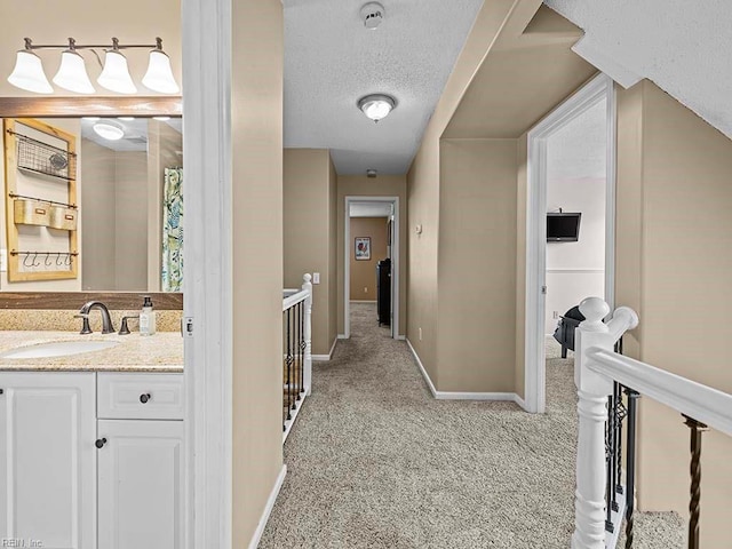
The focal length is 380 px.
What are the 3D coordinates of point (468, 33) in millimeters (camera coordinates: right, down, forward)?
(579, -1361, 2164)

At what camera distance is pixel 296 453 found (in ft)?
7.60

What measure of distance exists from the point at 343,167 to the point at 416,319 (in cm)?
232

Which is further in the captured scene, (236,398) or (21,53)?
(21,53)

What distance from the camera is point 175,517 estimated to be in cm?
128

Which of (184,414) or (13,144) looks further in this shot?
(13,144)

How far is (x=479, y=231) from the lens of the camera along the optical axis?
327cm

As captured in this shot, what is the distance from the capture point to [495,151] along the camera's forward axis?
127 inches

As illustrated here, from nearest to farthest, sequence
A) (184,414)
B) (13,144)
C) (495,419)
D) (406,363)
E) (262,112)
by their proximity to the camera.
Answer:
(184,414)
(262,112)
(13,144)
(495,419)
(406,363)

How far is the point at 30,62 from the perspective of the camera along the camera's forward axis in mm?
1810

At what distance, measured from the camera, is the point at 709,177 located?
1678mm

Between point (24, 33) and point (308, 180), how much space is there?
9.01 feet

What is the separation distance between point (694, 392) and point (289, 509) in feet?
5.56

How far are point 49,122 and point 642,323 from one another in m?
2.99

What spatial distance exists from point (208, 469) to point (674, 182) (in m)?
2.15

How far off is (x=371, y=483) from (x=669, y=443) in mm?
1394

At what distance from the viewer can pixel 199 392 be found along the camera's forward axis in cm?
114

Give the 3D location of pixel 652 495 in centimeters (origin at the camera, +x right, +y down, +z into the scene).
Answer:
(125, 97, 167)

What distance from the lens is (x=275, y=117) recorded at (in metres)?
1.82

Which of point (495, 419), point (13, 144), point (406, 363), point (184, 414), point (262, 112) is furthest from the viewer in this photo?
point (406, 363)

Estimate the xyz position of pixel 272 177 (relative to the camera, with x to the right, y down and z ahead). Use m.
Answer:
(-0.43, -0.45, 1.79)

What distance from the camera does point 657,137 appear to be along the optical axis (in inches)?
66.2

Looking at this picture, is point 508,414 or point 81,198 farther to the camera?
point 508,414
